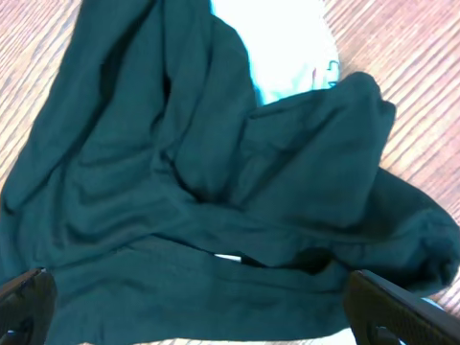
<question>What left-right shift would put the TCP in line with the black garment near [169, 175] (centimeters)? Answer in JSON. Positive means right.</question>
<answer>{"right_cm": -3.0}</answer>
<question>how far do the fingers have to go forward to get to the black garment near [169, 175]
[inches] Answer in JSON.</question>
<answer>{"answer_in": 7.7}</answer>
